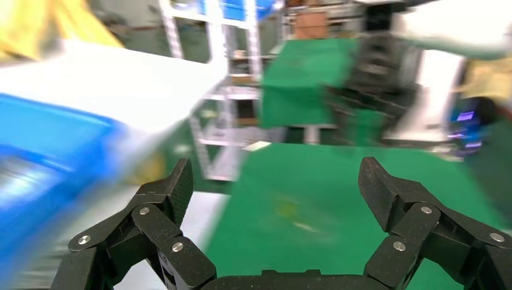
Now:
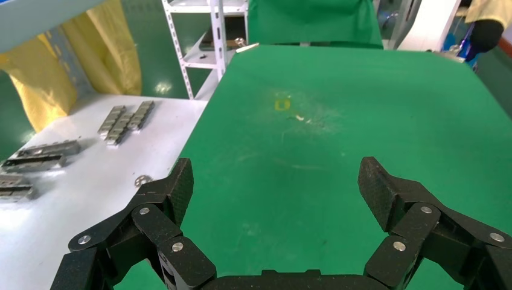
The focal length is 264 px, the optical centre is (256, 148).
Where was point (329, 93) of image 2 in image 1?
[331, 198]
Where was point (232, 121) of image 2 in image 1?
[243, 228]
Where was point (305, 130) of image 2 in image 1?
[307, 239]
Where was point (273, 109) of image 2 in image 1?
[280, 216]
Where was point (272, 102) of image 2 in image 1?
[280, 208]
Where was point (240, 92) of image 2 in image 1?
[251, 196]
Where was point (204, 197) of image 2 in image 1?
out of view
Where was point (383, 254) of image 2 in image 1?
on the gripper
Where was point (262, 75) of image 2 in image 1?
[271, 178]
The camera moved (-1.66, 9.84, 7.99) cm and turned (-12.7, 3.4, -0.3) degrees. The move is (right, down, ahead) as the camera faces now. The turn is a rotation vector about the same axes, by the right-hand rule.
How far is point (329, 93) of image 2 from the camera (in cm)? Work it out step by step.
Same point in image 1: (331, 198)
Lens distortion: small
Corrected for the turn = (331, 198) rotated by (12.7, -3.4, 0.3) degrees = (313, 139)
Shift in y = 139 − 93 = 46 px
Pixels from centre = 139 − 148 = -9 px
Depth = (focal length × move down − pixels from centre × move ahead) / shift = (264 × 9.84 − (-9) × 7.99) / 46 = (2597.76 − (-71.91)) / 46 = 2669.67 / 46 = 58.0 cm
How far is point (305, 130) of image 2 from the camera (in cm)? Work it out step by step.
Same point in image 1: (307, 239)
Lens distortion: small
Corrected for the turn = (307, 239) rotated by (12.7, -3.4, 0.3) degrees = (288, 177)
Shift in y = 177 − 130 = 47 px
Pixels from centre = 177 − 148 = 29 px
Depth = (focal length × move down − pixels from centre × move ahead) / shift = (264 × 9.84 − 29 × 7.99) / 47 = (2597.76 − 231.71) / 47 = 2366.05 / 47 = 50.3 cm
